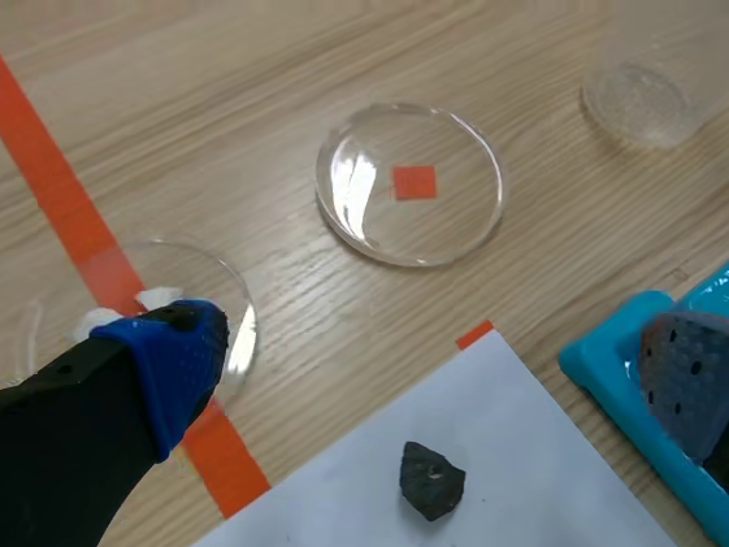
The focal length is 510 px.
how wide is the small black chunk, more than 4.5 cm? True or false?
false

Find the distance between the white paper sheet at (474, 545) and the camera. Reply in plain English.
It's 19.2 cm away.

